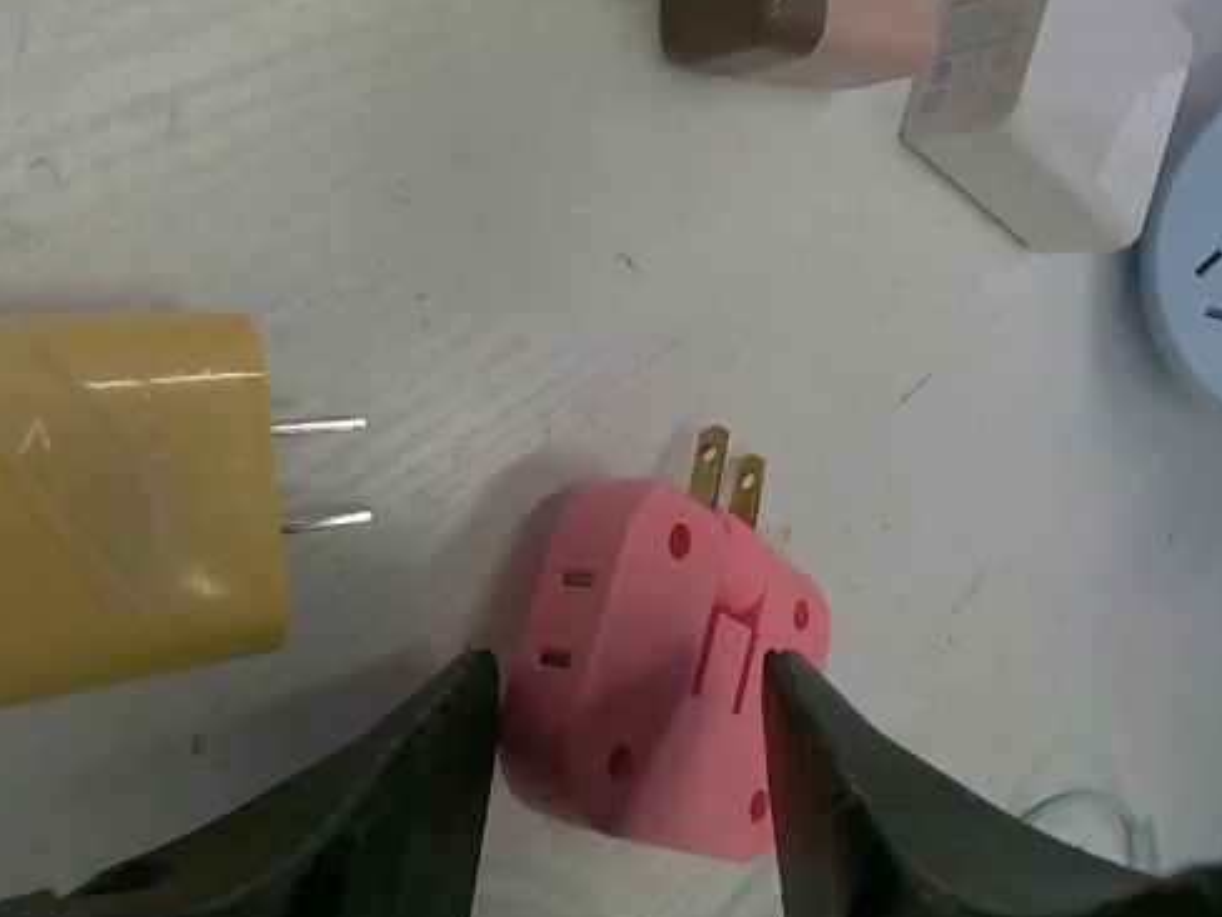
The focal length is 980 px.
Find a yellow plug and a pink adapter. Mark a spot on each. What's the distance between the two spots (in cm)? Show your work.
Yellow plug: at (78, 524), depth: about 10.0 cm
Pink adapter: at (629, 720), depth: about 15.2 cm
Difference in the image plane: about 6.3 cm
Depth difference = 15.2 - 10.0 = 5.2 cm
Distance = sqrt(difference in the image plane^2 + depth difference^2) = sqrt(6.3^2 + 5.2^2) = 8.2 cm
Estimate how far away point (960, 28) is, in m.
0.201
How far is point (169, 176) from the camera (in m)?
0.125
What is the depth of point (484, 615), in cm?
16.3
